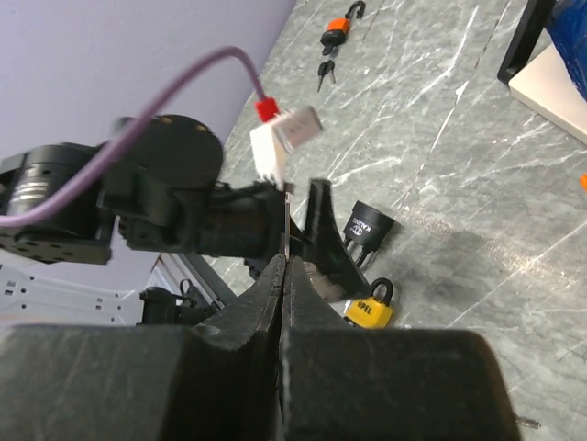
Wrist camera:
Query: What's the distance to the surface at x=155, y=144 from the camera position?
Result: 21.5 centimeters
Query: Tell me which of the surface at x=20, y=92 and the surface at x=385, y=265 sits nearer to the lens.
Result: the surface at x=385, y=265
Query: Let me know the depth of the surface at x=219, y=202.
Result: 28.8 centimeters
